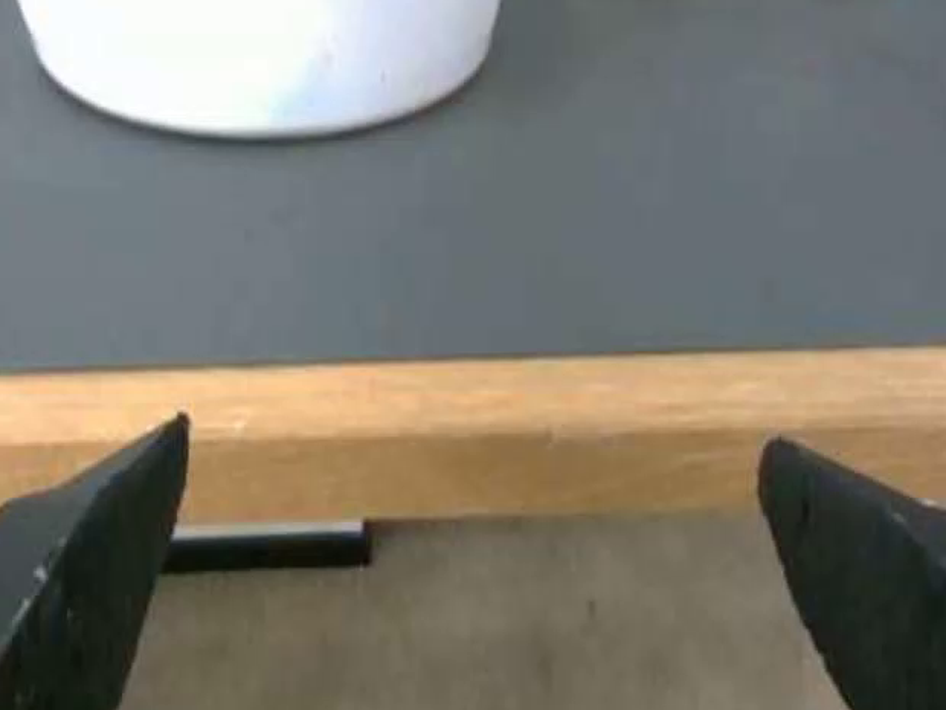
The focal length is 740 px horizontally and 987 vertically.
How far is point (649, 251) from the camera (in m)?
0.23
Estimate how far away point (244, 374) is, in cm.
18.1
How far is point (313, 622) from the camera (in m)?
1.06
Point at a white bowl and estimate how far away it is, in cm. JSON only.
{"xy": [229, 23], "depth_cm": 22.4}
